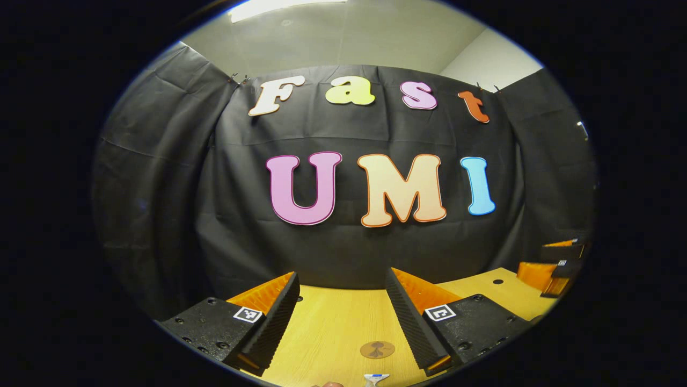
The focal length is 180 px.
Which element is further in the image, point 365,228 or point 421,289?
point 365,228

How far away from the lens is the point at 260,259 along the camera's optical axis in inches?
24.91

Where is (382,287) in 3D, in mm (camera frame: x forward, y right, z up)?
(612, 164, -431)

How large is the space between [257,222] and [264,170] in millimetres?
246

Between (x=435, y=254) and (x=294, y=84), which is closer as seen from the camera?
(x=435, y=254)

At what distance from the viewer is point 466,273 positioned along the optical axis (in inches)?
22.53

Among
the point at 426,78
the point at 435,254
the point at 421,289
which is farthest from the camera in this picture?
the point at 426,78

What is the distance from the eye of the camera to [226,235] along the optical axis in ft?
2.06

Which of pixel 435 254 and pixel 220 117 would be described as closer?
pixel 435 254

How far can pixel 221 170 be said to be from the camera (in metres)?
0.67

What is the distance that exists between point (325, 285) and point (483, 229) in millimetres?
754

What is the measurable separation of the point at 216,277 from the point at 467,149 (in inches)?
55.98

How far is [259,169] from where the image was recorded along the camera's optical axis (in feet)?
2.18

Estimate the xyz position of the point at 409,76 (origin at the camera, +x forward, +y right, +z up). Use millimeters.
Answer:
(699, 381, 787)

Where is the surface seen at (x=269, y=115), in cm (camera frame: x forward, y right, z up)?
(71.3, -36.9, 46.1)

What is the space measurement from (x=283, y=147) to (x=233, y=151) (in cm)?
27.2

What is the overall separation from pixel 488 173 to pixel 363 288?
2.692 ft

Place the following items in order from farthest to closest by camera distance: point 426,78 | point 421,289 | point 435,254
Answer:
point 426,78, point 435,254, point 421,289

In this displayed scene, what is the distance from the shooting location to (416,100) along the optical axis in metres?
0.69

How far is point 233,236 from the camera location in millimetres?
631

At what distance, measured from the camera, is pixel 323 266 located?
62.4 cm

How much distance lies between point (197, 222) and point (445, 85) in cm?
161.1

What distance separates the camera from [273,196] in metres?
0.64
